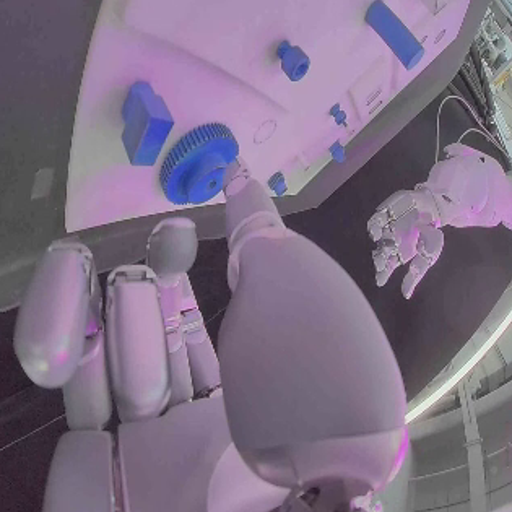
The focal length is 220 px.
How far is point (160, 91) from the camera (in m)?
0.089
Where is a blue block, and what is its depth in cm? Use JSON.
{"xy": [148, 119], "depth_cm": 7.3}
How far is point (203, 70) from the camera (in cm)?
9.3
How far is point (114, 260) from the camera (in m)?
0.214
